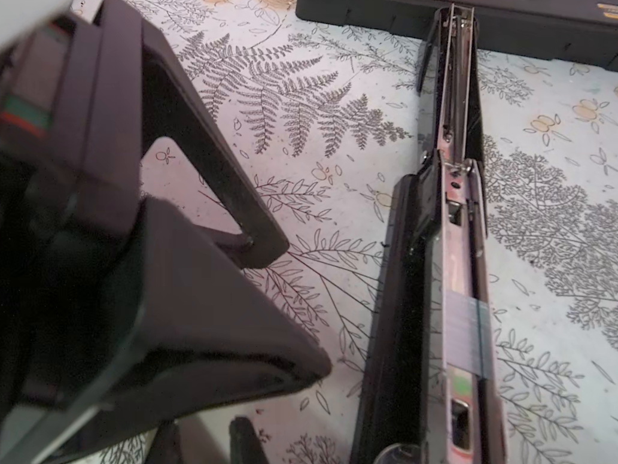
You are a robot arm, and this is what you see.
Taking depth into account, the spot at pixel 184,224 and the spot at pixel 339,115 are 203 millimeters apart.
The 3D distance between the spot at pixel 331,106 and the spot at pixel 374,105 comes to 27 millimeters.
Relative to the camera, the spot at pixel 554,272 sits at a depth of 213 millimeters.
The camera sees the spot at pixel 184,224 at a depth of 59 millimeters.
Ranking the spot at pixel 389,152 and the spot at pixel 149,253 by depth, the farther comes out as the spot at pixel 389,152.
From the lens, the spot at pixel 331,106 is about 252 millimeters away.
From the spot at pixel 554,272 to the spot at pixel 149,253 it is 207 millimeters.
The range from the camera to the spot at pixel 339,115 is 248 millimeters.
